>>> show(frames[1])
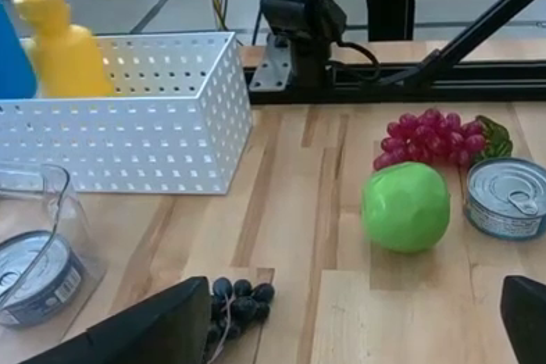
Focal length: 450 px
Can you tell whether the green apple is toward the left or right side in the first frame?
Right.
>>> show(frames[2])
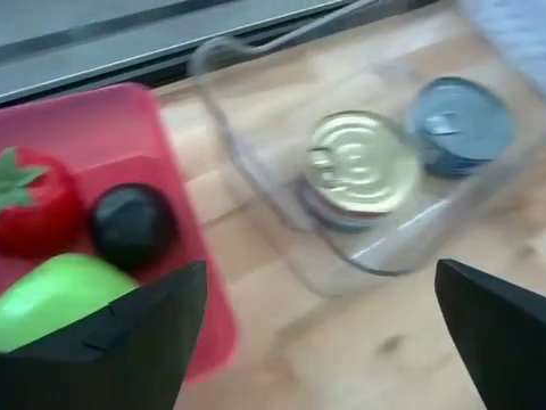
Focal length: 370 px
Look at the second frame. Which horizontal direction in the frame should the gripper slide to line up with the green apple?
Left.
